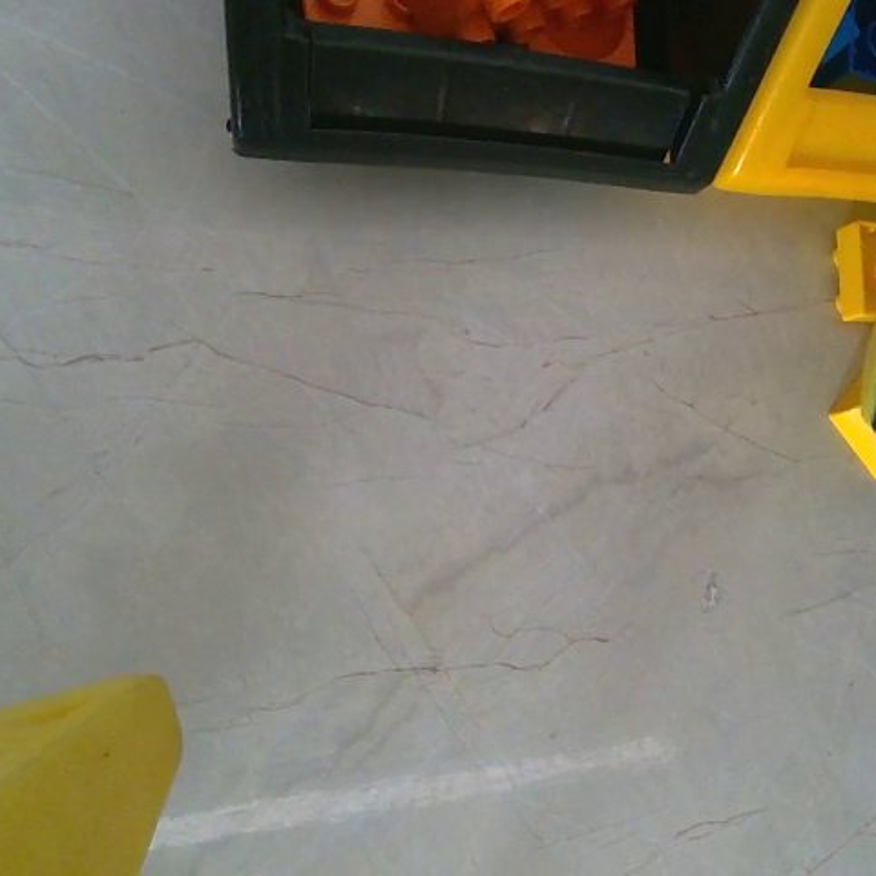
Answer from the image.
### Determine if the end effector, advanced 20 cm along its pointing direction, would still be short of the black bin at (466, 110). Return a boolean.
false

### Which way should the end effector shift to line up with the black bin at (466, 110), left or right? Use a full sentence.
Compared with the jaws, the black bin at (466, 110) is off to the left.

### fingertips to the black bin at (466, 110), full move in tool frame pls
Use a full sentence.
In the gripper's own frame, the offset from the fingertips to the black bin at (466, 110) is 1.4 cm left, 6.9 cm up and 10.9 cm forward.

